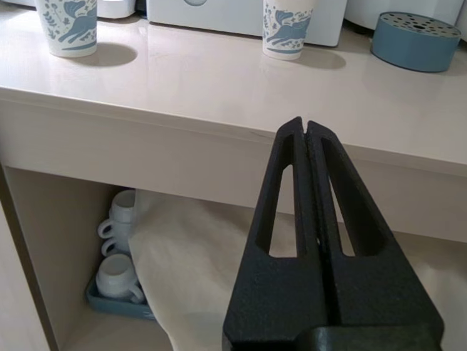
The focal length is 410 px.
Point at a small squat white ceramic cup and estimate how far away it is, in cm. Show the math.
Position in the image: (117, 279)
Edge pixels: (108, 257), (123, 300)
Apparent size = √((123 - 108)² + (300 - 257)²) = 46 px
Actual size ≈ 8.1 cm
Depth = focal length · actual size / apparent size = 410 · 8.1 / 46 = 72.2 cm
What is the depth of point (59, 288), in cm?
62.9
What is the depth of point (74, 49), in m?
0.461
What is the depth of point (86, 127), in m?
0.409
